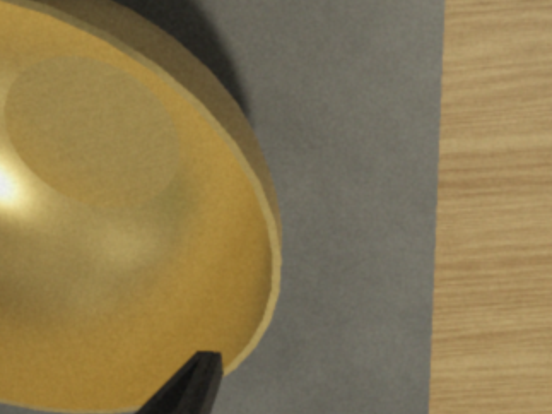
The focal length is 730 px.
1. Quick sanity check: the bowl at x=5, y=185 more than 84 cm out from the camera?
no
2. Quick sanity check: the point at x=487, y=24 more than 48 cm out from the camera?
no
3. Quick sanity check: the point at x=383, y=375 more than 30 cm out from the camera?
yes
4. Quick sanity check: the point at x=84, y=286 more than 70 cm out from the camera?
no
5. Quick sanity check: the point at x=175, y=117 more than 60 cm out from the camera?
no
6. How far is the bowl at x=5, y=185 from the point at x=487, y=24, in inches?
9.2
